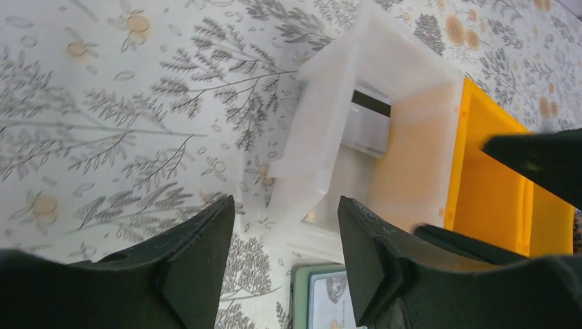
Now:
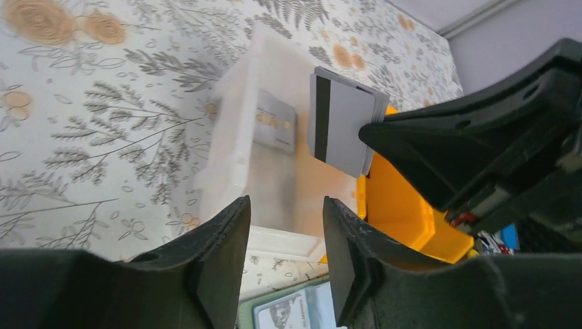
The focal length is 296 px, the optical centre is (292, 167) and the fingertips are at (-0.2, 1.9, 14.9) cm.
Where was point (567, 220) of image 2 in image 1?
out of view
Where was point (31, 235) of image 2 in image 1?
[133, 152]
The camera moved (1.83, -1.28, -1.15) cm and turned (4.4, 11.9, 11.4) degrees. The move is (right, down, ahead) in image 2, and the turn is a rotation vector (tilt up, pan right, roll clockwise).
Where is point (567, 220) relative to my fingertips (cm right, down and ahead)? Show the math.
In image 1: out of view, so can't triangulate
Depth by eye ≈ 14.1 cm
Right of the camera ≈ 13.3 cm
Down from the camera ≈ 2.5 cm
Offset = (right, down, depth) - fingertips = (13.3, 2.5, 14.1) - (-0.2, 1.9, 14.9) = (13.5, 0.6, -0.8) cm
Between the fingers? no
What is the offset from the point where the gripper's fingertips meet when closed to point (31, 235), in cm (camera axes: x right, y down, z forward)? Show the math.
In image 1: (133, 152)
Lens distortion: small
Corrected for the turn = (133, 152) rotated by (-4.4, -11.9, -11.4) degrees = (45, 218)
Parallax in y = 218 - 235 = -17 px
Pixels from centre = 218 - 167 = 51 px
Depth = (focal length × move down - pixels from centre × move ahead) / parallax = (296 × (-1.28) - 51 × (-1.15)) / (-17) = (-378.88 - (-58.65)) / (-17) = -320.23 / (-17) = 18.8 cm
Right of the camera ≈ -16.8 cm
Down from the camera ≈ 4.4 cm
Offset = (right, down, depth) - fingertips = (-16.8, 4.4, 18.8) - (-0.2, 1.9, 14.9) = (-16.6, 2.5, 3.9) cm
Between the fingers? no
